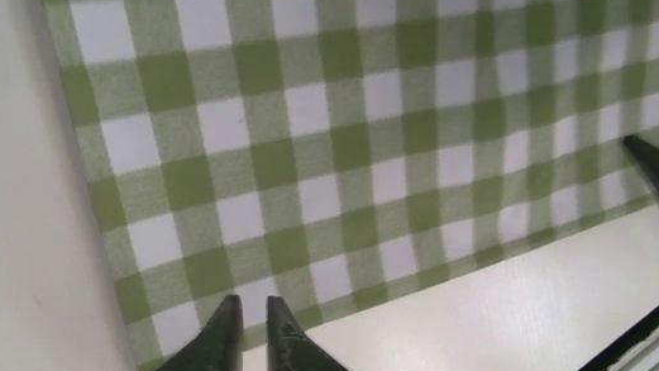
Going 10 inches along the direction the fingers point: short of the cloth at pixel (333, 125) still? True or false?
false
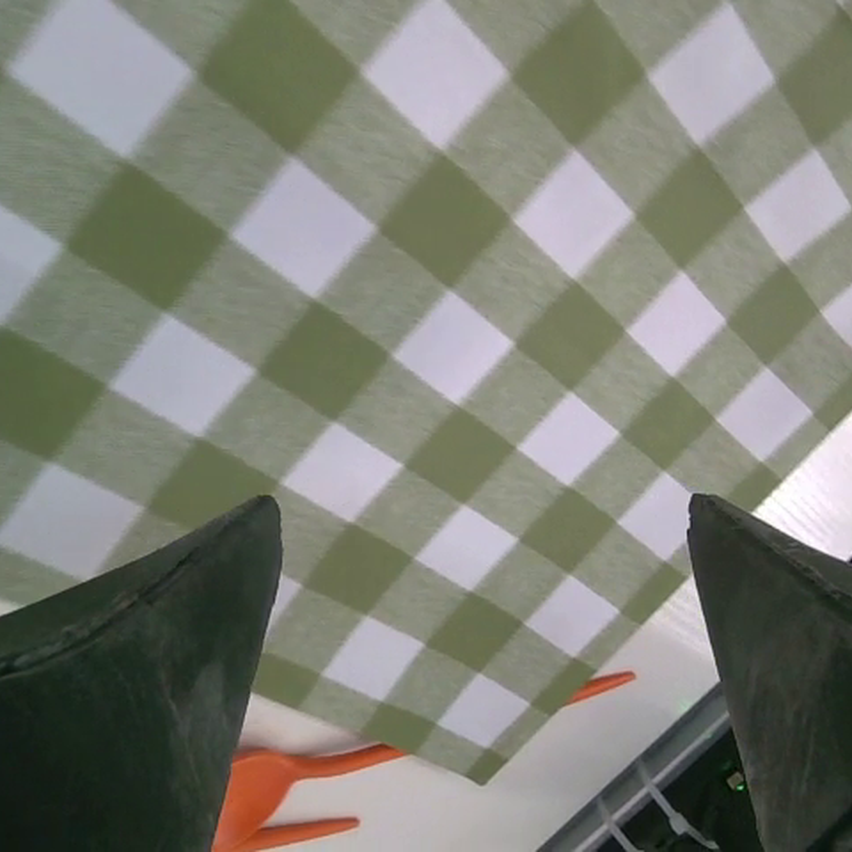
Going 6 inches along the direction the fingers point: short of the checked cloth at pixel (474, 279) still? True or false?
false
